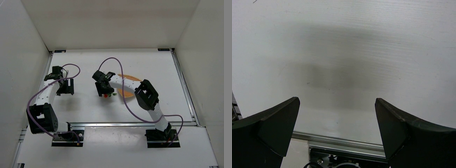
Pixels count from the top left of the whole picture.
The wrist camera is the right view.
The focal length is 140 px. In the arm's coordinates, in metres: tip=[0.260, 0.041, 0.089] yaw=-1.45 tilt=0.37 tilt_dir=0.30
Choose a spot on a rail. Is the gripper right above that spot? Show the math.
Rail: at (344, 143)
Spot straight below the gripper: (342, 70)
Error right in the picture ~ 0.003 m
Error up in the picture ~ -0.190 m
Picture right, in the arm's axes = (cos(yaw), sin(yaw)) = (cos(-1.45), sin(-1.45)) = (0.121, -0.993)
Picture up, in the arm's axes = (-sin(yaw), cos(yaw)) = (0.993, 0.121)
Move = error right * picture right + error up * picture up = 0.003 * (0.121, -0.993) + (-0.190) * (0.993, 0.121) = (-0.188, -0.026) m
New position = tip + move = (0.260, 0.041) + (-0.188, -0.026) = (0.072, 0.015) m
Length of the move = sqrt((-0.188)**2 + (-0.026)**2) = 0.190 m
Lined up (within 0.02 m)? 0.190 >= 0.02, so no
